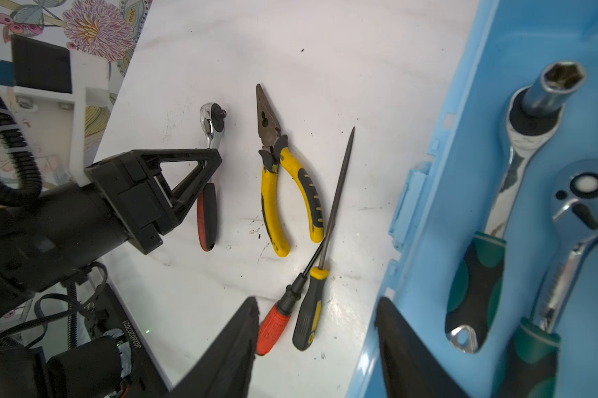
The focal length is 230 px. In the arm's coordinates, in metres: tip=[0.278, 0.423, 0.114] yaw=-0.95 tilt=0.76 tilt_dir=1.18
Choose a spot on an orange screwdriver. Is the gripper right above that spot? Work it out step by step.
Orange screwdriver: pixel (273, 329)
Where the gripper would land: (368, 267)
Error right in the image ≈ -0.079 m
Error up in the image ≈ -0.050 m
Image right, in the arm's axes = (cos(yaw), sin(yaw)) = (cos(-0.95), sin(-0.95)) = (0.582, -0.813)
Image up, in the arm's axes = (-sin(yaw), cos(yaw)) = (0.813, 0.582)
Move = error right × image right + error up × image up = -0.079 × (0.582, -0.813) + (-0.050) × (0.813, 0.582) = (-0.087, 0.035) m
New position = tip + move = (0.278, 0.423) + (-0.087, 0.035) = (0.191, 0.458) m
Length of the move = √((-0.087)² + 0.035²) = 0.094 m
Lined up (within 0.02 m)? 0.094 ≥ 0.02, so no
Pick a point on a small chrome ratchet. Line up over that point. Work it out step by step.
Small chrome ratchet: pixel (207, 126)
Where the gripper would land: (368, 267)
Error right in the image ≈ -0.163 m
Error up in the image ≈ 0.129 m
Image right, in the arm's axes = (cos(yaw), sin(yaw)) = (cos(-0.95), sin(-0.95)) = (0.582, -0.813)
Image up, in the arm's axes = (-sin(yaw), cos(yaw)) = (0.813, 0.582)
Move = error right × image right + error up × image up = -0.163 × (0.582, -0.813) + 0.129 × (0.813, 0.582) = (0.010, 0.208) m
New position = tip + move = (0.278, 0.423) + (0.010, 0.208) = (0.288, 0.631) m
Length of the move = √(0.010² + 0.208²) = 0.208 m
Lined up before the move (within 0.02 m)? 0.208 ≥ 0.02, so no
